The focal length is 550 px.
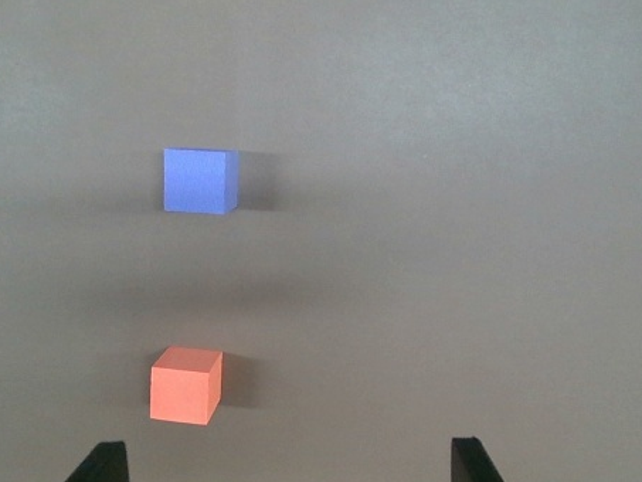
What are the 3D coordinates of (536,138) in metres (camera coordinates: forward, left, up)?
(0.552, -0.218, 0.104)

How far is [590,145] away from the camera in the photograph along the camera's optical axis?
550mm

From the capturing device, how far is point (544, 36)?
0.532 metres

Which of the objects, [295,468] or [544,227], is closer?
[544,227]

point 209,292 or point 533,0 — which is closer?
point 533,0

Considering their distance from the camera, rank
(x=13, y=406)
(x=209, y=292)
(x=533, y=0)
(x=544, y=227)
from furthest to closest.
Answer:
(x=13, y=406)
(x=209, y=292)
(x=544, y=227)
(x=533, y=0)

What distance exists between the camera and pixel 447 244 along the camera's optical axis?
581 mm

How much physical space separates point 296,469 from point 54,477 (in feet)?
0.997

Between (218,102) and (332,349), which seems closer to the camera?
(218,102)

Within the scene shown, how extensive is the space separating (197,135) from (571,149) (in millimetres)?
384

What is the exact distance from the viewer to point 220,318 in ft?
2.022

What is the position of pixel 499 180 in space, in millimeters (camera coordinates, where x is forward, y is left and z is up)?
(563, -184, 62)

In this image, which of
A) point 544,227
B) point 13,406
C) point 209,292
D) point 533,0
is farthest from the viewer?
point 13,406

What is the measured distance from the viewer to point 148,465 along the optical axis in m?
0.662

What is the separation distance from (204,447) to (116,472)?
547mm

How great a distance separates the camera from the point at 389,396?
622mm

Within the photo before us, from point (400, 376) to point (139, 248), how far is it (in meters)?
0.323

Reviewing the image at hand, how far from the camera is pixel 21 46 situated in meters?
0.569

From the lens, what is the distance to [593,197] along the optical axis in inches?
22.05

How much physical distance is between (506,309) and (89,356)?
1.564ft

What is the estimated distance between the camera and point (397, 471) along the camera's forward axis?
0.640m

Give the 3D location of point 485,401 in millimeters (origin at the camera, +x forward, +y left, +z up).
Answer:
(615, -186, -182)

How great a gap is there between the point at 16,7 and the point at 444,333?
1.849 ft
